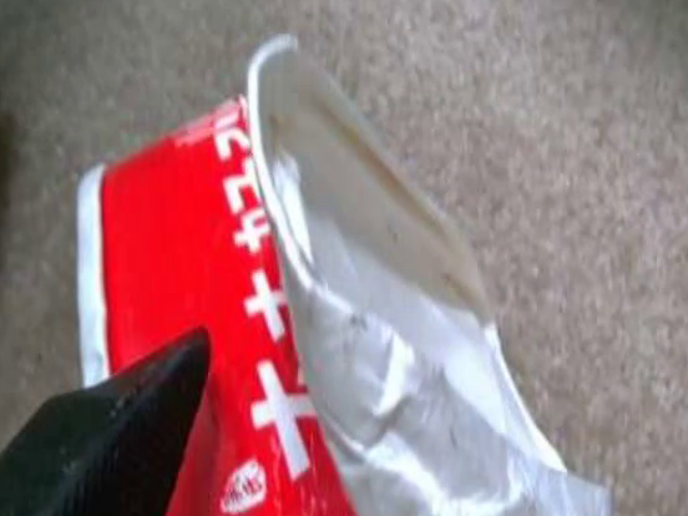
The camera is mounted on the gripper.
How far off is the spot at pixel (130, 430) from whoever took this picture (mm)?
97 mm
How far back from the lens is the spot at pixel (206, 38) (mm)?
251 mm
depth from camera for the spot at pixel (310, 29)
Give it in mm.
251 mm
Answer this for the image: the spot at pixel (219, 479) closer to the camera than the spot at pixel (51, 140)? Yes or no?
yes
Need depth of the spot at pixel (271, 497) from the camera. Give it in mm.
123 mm
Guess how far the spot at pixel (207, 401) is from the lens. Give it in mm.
138 mm
